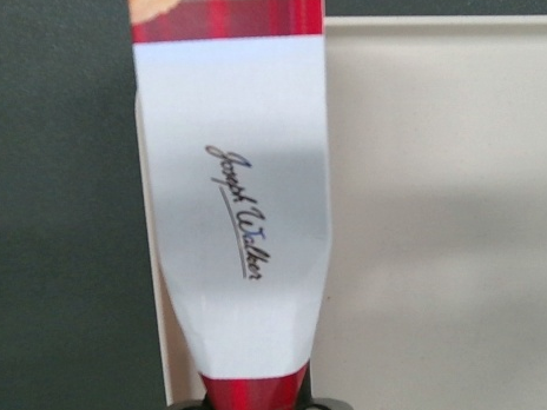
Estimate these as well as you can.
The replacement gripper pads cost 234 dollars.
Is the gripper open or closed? Closed on the package
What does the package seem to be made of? Thin cardboard
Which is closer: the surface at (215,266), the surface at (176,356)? surface at (215,266)
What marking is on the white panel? The name "Joseph Walker" is written there in dark, underlined script.
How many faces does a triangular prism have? Five faces
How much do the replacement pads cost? 234 dollars
